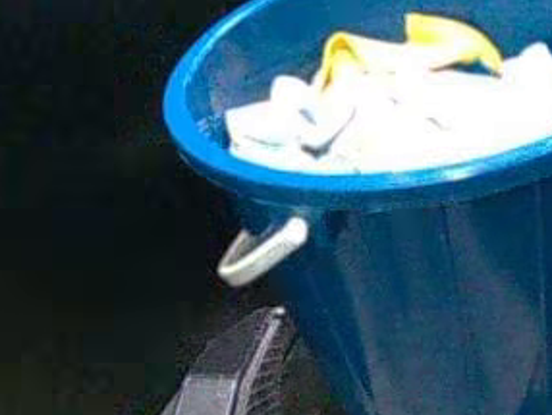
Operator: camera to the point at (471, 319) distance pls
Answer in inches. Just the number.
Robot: 15.9
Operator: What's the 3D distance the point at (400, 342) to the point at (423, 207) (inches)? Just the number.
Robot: 4.4
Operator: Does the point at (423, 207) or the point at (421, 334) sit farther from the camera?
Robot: point at (421, 334)
